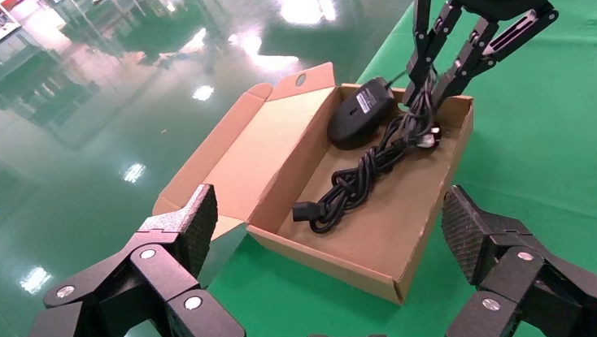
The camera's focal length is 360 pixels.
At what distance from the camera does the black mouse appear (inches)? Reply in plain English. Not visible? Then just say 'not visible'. The depth is 17.3 inches.
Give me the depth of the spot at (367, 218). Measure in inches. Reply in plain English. Approximately 15.6 inches.
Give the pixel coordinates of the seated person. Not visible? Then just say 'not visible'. not visible
